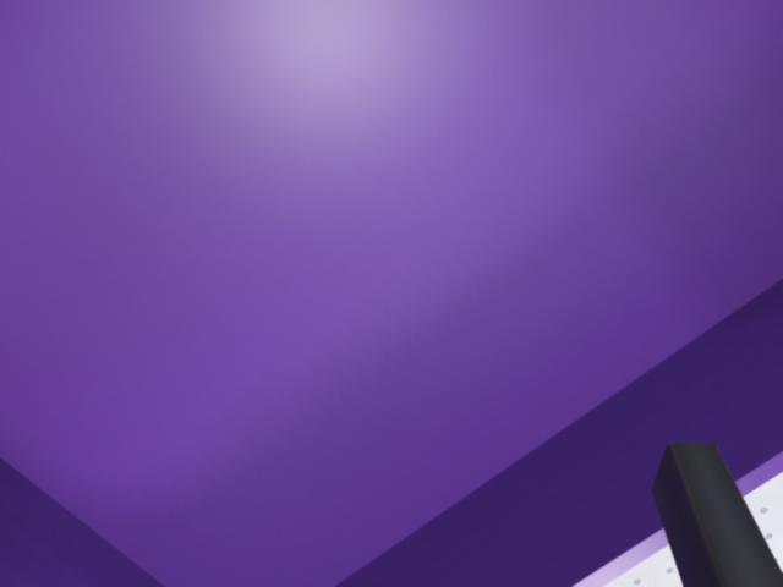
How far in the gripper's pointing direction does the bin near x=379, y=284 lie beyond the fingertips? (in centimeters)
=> approx. 12.2 centimetres
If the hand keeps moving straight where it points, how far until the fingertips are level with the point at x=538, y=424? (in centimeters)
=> approx. 11.3 centimetres
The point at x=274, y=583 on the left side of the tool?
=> yes
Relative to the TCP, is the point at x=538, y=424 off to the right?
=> yes
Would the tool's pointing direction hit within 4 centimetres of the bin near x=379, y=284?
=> no
